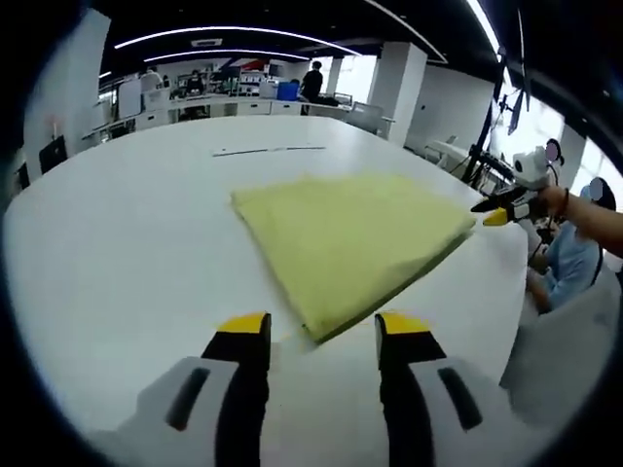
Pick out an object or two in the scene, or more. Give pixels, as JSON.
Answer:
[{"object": "white worktop", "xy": [127, 253]}]

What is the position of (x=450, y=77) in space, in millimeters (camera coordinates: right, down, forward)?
(3130, -3648, 3164)

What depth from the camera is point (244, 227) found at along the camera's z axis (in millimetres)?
221

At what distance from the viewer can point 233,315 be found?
0.138m

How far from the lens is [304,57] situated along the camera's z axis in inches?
208.09

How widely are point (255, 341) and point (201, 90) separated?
238.70 inches

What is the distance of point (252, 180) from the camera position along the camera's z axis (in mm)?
314

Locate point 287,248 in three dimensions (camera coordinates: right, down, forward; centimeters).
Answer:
(-3.3, 2.0, 20.3)

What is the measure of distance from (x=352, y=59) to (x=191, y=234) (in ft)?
22.264

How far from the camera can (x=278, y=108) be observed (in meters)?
2.129

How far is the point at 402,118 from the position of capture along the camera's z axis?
3.878 metres

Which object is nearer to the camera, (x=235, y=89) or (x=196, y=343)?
(x=196, y=343)

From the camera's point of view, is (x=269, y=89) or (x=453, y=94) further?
(x=453, y=94)

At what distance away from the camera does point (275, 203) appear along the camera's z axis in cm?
26.3

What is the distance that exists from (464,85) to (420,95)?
1295mm

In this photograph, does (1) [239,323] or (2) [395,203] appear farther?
(2) [395,203]

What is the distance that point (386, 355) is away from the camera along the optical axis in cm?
7.8

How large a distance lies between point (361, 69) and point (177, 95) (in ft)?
16.160
